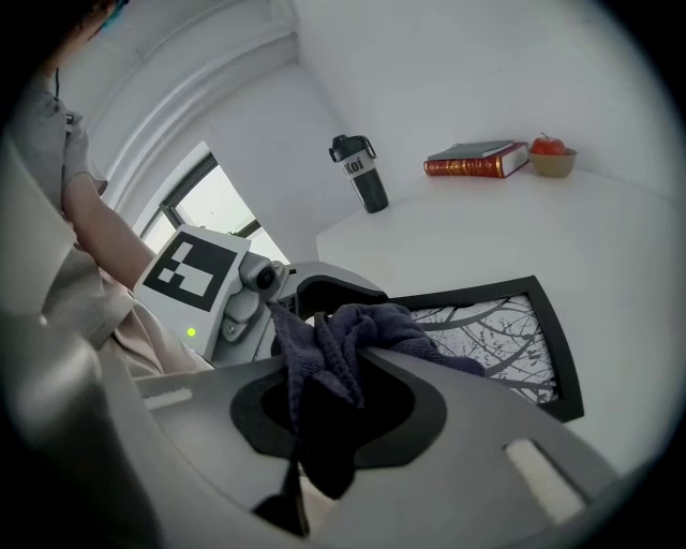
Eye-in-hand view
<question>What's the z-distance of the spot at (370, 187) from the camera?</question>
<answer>39.2 cm</answer>
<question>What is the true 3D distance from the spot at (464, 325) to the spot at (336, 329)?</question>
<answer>10.2 cm</answer>
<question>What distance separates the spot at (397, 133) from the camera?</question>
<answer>67.5 cm</answer>
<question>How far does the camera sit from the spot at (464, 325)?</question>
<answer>10.8 cm</answer>
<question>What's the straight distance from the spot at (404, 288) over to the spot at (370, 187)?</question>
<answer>31.6 cm</answer>
